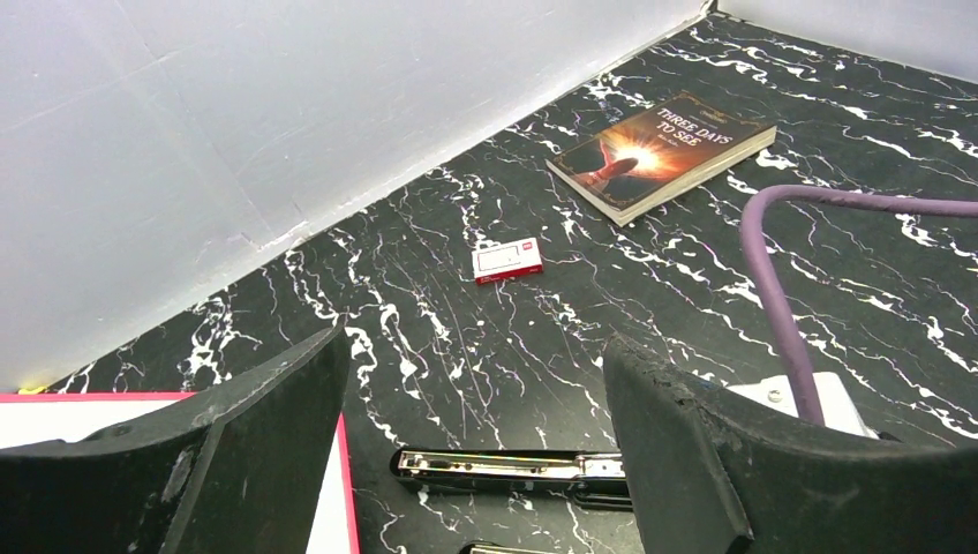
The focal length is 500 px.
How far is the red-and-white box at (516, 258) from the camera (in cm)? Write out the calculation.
Real span ≈ 6.8 cm
Edge pixels: (474, 267), (539, 254)
Span in pixels = √((539 − 474)² + (267 − 254)²) = 66 px
Depth = focal length × real span / span in pixels = 500 × 6.8 / 66 = 51.5 cm
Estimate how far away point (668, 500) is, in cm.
9.8
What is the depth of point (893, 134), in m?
0.520
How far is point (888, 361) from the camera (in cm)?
36.9
